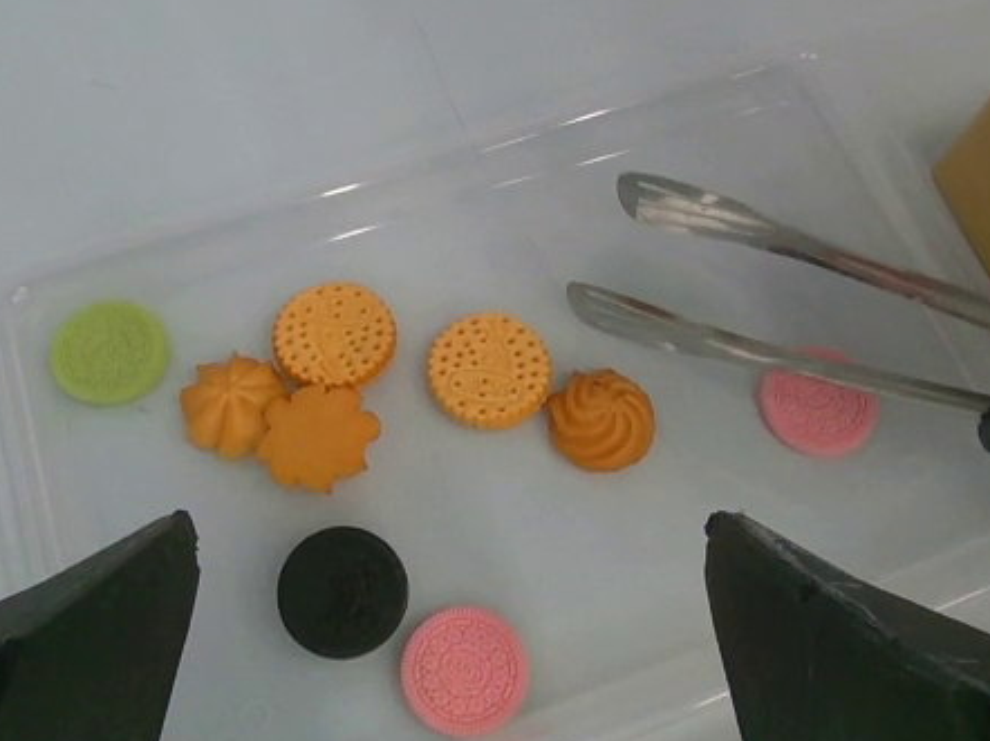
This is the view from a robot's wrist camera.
In a left-right mirrored copy of the photo, which side of the black cookie located at column 343, row 587 is the ridged orange swirl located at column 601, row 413 on, left or right?

left

If a waterline drawn on the image rose steadily from its bottom edge, which of the pink cookie located at column 467, row 663 or the ridged orange swirl would it reach first?

the pink cookie

Scanning the photo from left to right, which object comes up first: the ridged orange swirl or the black cookie located at column 343, row 587?

the black cookie

Cropping in from just one edge, from which edge, bottom or top, would the pale orange biscuit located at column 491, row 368 survive longer than the pink cookie located at column 467, row 663?

bottom

